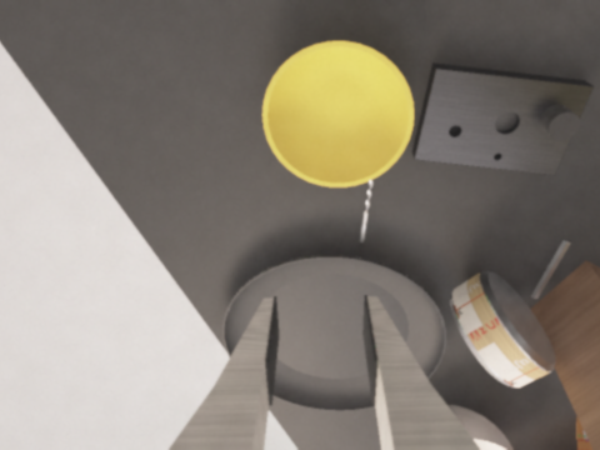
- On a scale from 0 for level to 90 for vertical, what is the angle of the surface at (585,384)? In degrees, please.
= 90
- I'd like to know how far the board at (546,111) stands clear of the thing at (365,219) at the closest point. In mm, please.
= 29
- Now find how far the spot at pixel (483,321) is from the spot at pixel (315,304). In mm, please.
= 145
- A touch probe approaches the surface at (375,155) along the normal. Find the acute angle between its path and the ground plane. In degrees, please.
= 35
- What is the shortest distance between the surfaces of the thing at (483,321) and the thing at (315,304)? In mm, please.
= 15
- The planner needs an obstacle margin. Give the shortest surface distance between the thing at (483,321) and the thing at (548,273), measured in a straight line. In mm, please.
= 11
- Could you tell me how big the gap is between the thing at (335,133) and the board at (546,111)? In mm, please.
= 14
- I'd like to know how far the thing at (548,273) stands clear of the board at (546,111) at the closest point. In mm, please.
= 67
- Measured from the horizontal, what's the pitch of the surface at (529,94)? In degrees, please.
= 0
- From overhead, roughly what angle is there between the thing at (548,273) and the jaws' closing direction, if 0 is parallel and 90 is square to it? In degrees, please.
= 80
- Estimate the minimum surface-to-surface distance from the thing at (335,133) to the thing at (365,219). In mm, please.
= 17
